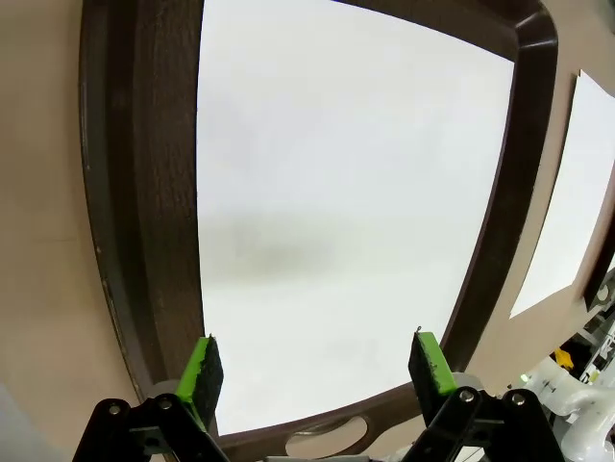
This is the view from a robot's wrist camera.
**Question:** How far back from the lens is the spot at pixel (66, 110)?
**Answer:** 12.2 cm from the camera.

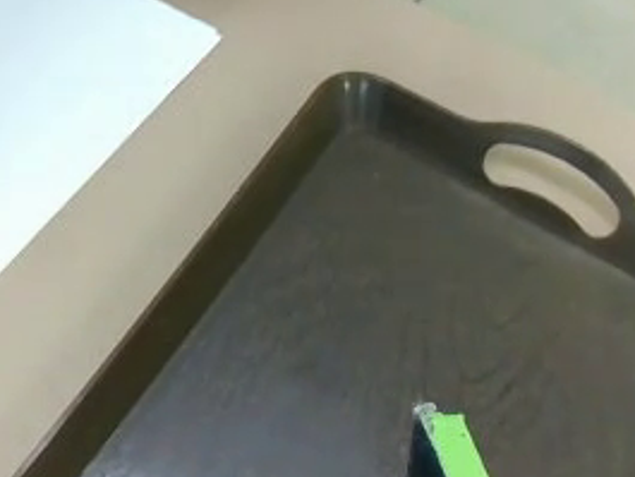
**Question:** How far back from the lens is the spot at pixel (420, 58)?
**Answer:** 53.5 cm from the camera.

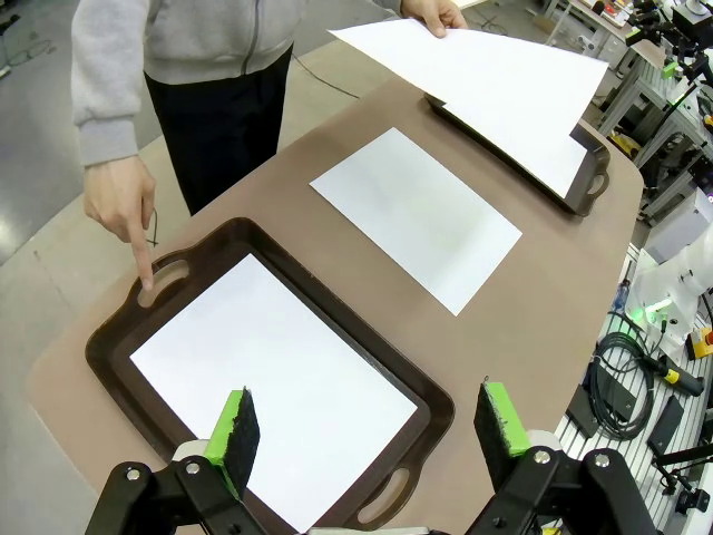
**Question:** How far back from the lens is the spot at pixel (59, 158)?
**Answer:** 157.6 cm from the camera.

